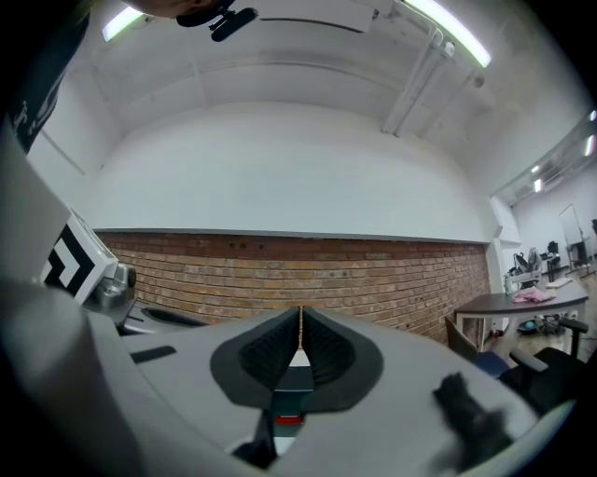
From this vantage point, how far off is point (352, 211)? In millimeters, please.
Roughly 871 mm.

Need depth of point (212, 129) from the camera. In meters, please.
Roughly 1.05 m.

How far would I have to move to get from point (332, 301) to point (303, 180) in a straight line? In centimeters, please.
Roughly 81 cm.

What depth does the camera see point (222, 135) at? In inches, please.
Roughly 40 in.

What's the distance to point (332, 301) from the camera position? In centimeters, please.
Roughly 81 cm.

